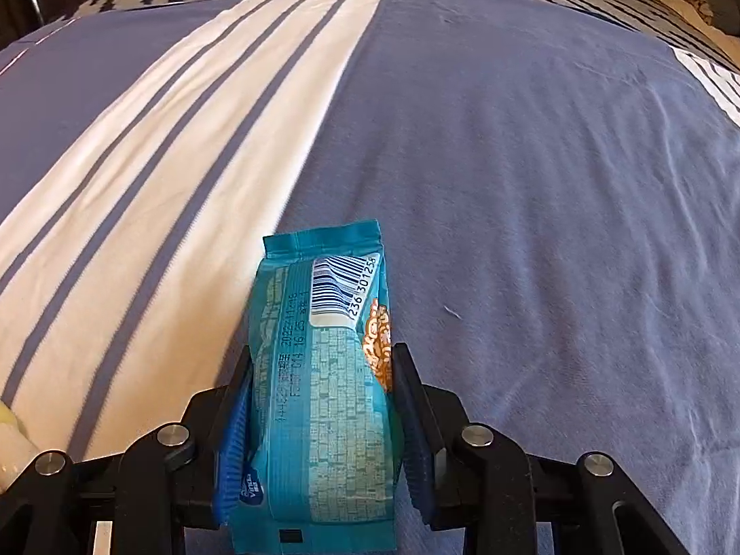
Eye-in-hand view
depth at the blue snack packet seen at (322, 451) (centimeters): 8.7
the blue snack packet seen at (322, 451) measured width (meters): 0.034
